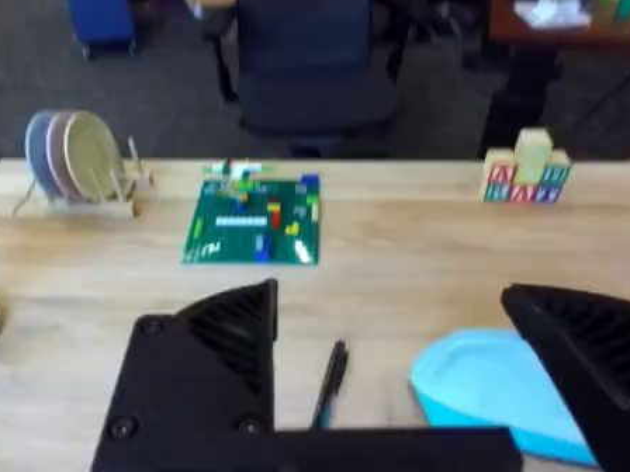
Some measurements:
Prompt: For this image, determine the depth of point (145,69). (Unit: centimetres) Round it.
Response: 311 centimetres from the camera.

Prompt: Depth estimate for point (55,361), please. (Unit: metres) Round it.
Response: About 0.49 metres from the camera.

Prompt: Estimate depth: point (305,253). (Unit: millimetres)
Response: 603 millimetres or so.

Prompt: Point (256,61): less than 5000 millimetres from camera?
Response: yes

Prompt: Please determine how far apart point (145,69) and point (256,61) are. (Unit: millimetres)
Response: 1549 millimetres

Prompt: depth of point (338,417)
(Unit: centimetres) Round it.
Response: Estimated at 46 centimetres.

